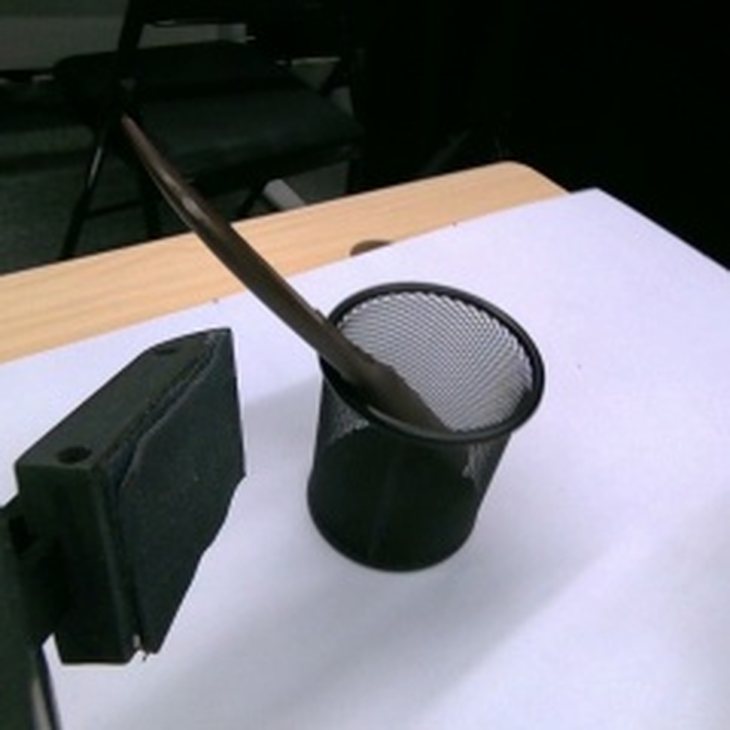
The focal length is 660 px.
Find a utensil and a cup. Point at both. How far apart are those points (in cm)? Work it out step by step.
Utensil: pixel (375, 381), depth ~ 23.2 cm
Cup: pixel (399, 482), depth ~ 25.2 cm
Gap across the image ~ 3.9 cm
Depth gap = 25.2 - 23.2 = 2.0 cm
Distance = sqrt(gap across the image**2 + depth gap**2) = sqrt(3.9**2 + 2.0**2) = 4.4 cm
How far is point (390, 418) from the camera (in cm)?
23.0
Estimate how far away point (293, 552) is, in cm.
29.2
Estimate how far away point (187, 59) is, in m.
1.16
